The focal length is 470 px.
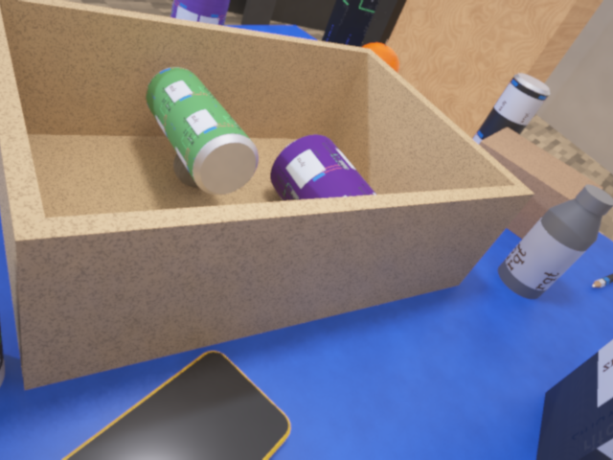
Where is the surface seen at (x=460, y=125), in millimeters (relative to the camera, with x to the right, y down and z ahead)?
(530, -362, 1638)

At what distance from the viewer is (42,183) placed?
0.379m

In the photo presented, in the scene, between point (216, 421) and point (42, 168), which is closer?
point (216, 421)

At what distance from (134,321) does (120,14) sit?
26.3 cm

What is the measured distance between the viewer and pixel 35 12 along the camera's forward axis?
0.353 metres

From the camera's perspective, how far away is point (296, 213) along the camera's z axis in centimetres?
26.9

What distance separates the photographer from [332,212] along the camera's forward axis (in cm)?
28.2

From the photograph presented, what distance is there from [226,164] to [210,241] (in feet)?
0.381

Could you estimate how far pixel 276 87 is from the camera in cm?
50.9

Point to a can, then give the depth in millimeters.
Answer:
(514, 106), 644 millimeters

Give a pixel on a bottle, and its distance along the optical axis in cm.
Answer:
[555,242], 45.9 cm

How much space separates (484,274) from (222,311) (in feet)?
1.041

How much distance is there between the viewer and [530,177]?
562mm

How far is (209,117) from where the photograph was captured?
356 mm

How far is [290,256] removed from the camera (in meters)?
0.295

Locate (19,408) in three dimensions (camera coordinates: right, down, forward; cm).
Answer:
(-15.7, 9.8, 25.5)

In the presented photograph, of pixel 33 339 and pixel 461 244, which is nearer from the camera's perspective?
pixel 33 339

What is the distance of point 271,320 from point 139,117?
0.820 feet
